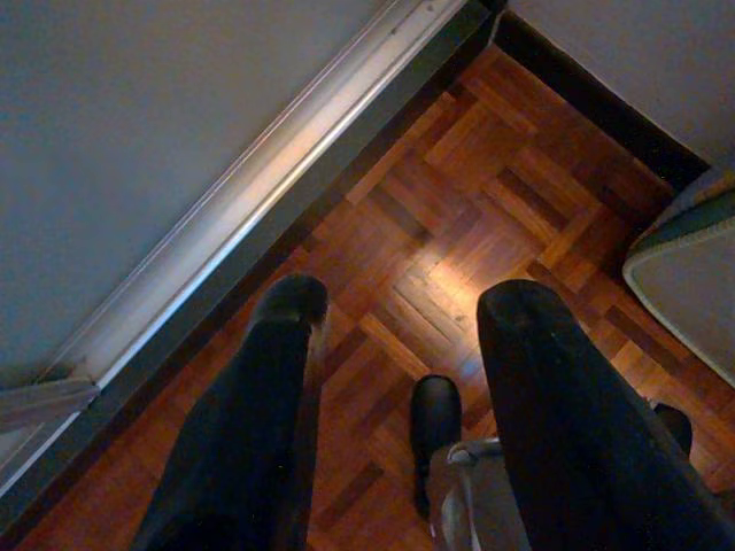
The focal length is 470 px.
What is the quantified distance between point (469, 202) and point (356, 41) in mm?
268

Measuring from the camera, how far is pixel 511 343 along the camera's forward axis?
0.268 feet

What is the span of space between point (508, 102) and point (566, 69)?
8.9cm

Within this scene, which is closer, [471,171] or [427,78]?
[427,78]

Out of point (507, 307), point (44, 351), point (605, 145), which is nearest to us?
point (507, 307)

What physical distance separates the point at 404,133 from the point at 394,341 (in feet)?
1.010

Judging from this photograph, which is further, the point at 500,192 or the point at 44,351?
the point at 500,192

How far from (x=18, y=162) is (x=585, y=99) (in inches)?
26.20

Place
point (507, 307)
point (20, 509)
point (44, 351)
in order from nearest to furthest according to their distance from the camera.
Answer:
point (507, 307), point (44, 351), point (20, 509)

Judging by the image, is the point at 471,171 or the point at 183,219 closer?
the point at 183,219

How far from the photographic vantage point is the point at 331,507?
2.104ft

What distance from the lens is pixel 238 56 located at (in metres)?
0.415

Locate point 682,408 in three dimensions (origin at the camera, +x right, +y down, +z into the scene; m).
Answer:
(0.423, 0.182, 0.631)

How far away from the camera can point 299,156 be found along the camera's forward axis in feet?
1.907

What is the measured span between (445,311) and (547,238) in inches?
7.16

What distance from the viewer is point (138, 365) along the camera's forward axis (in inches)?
22.85

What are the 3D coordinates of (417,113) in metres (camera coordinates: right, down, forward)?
(0.067, -0.234, 0.678)

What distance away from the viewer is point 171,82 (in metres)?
0.376

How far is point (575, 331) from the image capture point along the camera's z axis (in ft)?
0.256

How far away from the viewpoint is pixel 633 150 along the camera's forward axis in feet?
2.188

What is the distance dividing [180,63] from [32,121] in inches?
4.55

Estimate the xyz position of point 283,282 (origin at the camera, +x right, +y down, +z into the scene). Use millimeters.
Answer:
(-19, 2, 101)

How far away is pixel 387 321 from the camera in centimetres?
66.9
